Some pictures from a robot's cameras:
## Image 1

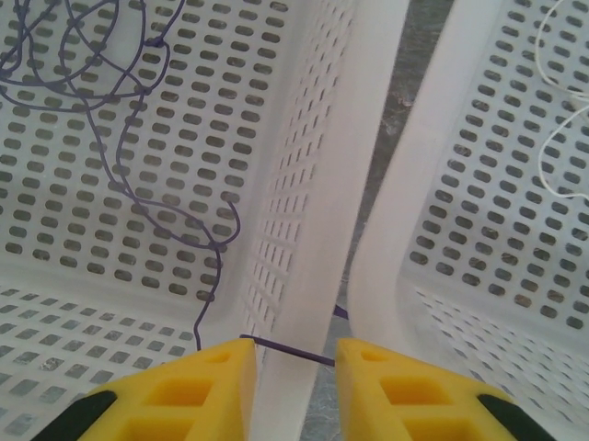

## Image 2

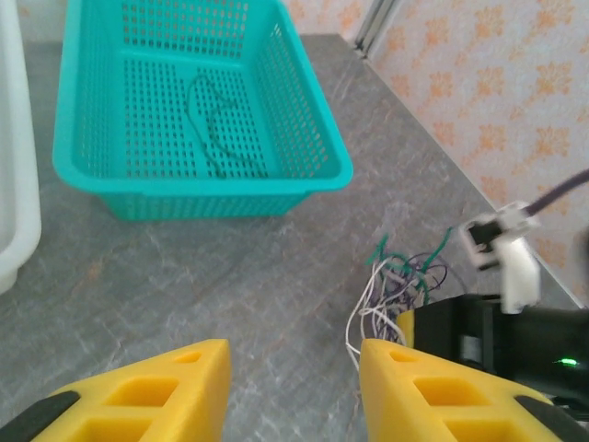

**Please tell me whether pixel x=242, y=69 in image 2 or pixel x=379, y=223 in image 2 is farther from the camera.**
Pixel x=242, y=69 in image 2 is deeper.

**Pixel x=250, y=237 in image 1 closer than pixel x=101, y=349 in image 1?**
No

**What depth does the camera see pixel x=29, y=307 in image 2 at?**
Its depth is about 30.5 cm.

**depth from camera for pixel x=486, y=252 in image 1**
About 20.3 cm from the camera.

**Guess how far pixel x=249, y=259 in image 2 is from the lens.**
Estimated at 39.5 cm.

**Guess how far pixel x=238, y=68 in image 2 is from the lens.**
56.0 cm from the camera.

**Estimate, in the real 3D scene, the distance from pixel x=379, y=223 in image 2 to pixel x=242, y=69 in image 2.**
The distance is about 31.6 cm.

